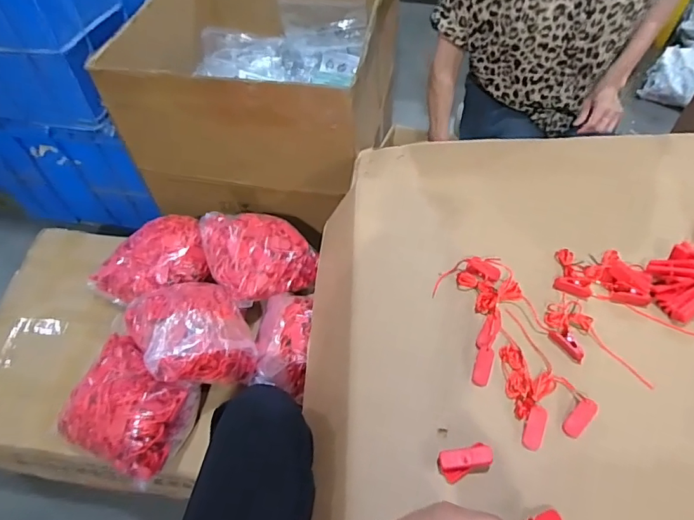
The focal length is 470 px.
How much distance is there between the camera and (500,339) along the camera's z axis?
0.65m

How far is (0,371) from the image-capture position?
89.6 centimetres

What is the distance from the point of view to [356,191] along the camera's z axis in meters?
0.83

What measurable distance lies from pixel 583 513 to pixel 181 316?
59.6 cm

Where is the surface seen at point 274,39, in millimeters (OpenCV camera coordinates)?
(-212, -644, 1382)

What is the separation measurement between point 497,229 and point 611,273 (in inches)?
6.87

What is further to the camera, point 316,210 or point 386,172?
point 316,210

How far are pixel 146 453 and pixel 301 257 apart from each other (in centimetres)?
40.5

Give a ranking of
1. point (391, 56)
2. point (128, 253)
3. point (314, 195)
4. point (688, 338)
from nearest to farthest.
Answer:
point (688, 338) < point (128, 253) < point (314, 195) < point (391, 56)

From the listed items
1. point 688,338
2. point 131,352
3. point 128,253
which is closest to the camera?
point 688,338

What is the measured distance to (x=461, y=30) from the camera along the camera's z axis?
869 mm

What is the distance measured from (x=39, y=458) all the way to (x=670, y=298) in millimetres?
1075

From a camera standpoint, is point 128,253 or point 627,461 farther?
point 128,253

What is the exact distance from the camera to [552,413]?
0.59 meters

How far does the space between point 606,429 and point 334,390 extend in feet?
1.14

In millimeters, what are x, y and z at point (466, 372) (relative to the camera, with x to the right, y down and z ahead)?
(157, 148, 624)

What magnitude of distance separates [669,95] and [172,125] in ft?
4.98

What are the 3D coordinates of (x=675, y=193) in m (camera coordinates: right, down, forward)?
(0.534, -0.108, 0.770)

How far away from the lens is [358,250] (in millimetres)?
746

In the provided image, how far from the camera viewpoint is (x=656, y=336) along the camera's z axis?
63.0 centimetres

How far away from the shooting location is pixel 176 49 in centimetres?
119.5

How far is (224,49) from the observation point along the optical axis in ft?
4.42

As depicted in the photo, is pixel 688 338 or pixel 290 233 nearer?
pixel 688 338
